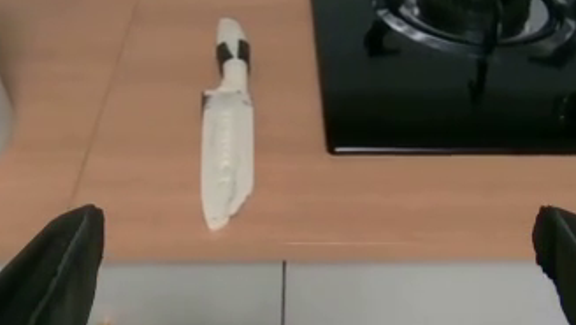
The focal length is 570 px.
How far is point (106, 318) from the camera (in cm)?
51.8
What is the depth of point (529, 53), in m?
0.589
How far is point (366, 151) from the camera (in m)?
0.491
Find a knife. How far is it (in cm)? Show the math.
Pixel: (227, 143)
Endpoints: (202, 124), (253, 124)
Apparent size = 253 - 202 = 51 px
True size ≈ 4.3 cm
Depth = focal length × true size / apparent size = 570 × 4.3 / 51 = 48.1 cm
